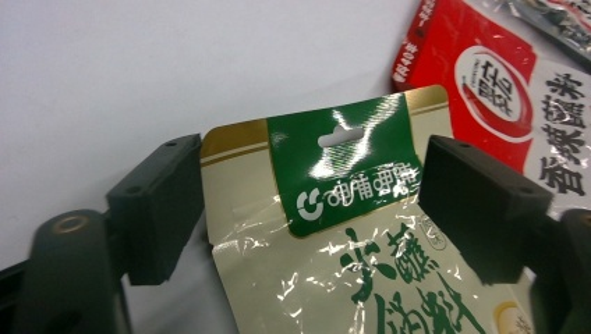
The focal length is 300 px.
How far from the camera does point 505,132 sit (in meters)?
0.186

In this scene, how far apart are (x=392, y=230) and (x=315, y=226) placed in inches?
1.39

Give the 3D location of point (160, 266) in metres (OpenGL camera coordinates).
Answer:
(-0.032, -0.024, -0.072)

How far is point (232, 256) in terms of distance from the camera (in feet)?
0.348

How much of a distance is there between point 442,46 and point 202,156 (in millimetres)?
182

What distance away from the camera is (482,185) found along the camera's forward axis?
77mm

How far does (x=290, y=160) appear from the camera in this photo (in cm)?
11.7

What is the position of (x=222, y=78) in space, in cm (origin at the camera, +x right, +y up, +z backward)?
(-3.4, 4.1, -13.9)

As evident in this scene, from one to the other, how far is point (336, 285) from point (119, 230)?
77 millimetres

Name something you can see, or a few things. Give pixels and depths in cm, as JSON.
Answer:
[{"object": "green pouch", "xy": [335, 230], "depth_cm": 12.1}]

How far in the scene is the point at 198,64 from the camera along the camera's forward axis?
13.8cm

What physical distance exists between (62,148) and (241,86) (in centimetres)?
7.4

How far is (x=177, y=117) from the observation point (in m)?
0.124

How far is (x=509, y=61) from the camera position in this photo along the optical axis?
22.6 centimetres

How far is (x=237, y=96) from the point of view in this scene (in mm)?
137

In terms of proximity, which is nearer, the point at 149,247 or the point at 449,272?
the point at 149,247

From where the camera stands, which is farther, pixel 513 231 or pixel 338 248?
pixel 338 248

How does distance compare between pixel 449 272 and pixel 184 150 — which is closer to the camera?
pixel 184 150
